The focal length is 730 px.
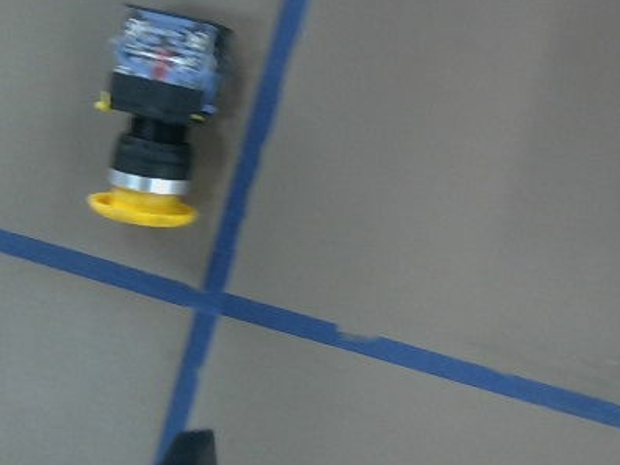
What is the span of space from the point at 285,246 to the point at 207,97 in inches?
2.71

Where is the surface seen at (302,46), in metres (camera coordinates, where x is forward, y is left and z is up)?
(0.277, 0.003, 0.072)

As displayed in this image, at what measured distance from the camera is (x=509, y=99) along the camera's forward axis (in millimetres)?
271

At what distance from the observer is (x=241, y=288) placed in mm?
304

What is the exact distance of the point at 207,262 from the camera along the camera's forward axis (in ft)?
0.994

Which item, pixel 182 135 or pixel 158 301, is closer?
pixel 182 135

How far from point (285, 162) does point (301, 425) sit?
11.2 cm

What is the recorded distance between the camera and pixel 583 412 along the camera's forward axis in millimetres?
297

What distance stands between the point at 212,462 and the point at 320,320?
6.11 inches

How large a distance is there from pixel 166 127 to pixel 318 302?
0.093 metres

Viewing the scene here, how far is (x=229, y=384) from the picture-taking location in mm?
314

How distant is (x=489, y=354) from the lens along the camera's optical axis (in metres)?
0.296

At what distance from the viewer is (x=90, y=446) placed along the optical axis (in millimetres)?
330

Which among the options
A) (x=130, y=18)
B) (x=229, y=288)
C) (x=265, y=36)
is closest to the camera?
(x=130, y=18)

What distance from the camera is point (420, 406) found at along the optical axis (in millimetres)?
305

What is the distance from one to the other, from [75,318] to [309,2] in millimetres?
162

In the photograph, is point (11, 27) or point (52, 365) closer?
point (11, 27)

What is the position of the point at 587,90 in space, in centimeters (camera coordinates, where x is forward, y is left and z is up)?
(26.6, -10.6, 5.4)

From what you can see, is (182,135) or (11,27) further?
(11,27)

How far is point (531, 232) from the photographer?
0.282 m

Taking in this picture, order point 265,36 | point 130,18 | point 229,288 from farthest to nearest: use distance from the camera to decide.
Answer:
1. point 229,288
2. point 265,36
3. point 130,18

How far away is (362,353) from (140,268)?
98mm

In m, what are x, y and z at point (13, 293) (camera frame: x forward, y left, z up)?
(0.318, 0.123, -0.025)
